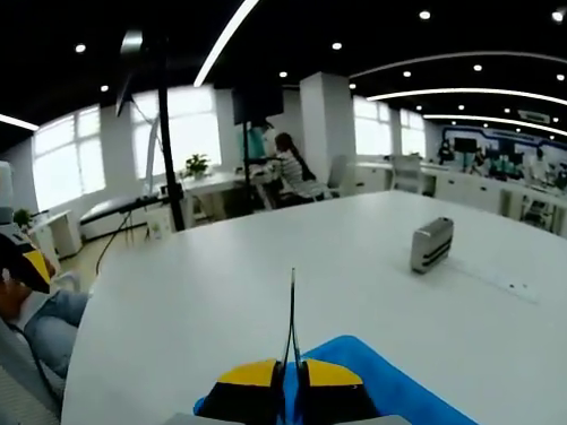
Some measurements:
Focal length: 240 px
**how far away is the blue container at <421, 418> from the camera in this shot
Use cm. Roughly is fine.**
8 cm.

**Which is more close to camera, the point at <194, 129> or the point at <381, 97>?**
The point at <194, 129>.

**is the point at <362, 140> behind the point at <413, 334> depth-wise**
Yes.

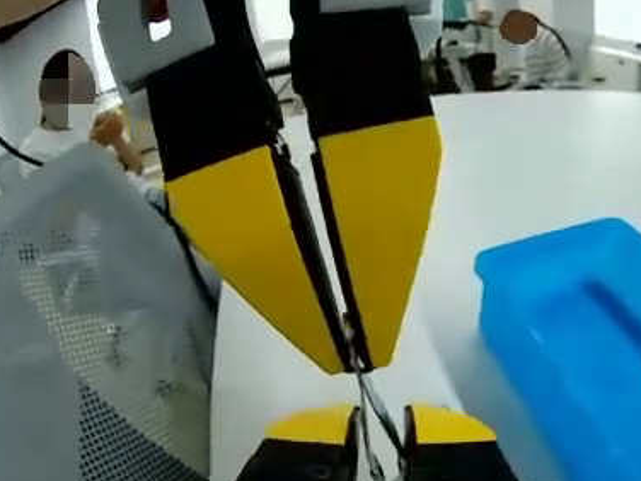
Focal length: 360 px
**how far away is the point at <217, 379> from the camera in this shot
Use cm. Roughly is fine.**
20 cm.

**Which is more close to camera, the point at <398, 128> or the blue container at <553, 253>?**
The point at <398, 128>.

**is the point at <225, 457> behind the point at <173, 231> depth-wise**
No.

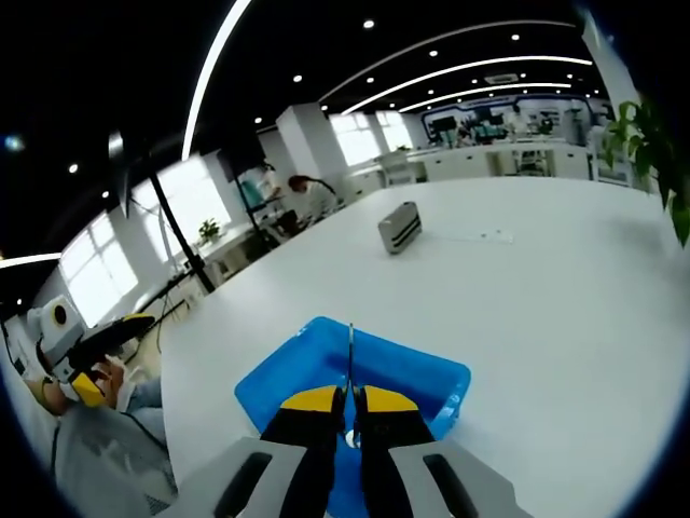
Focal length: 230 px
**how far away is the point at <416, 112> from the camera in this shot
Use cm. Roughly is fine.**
531 cm.

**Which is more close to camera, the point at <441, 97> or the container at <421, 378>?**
The container at <421, 378>.

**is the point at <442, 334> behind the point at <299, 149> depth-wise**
No.

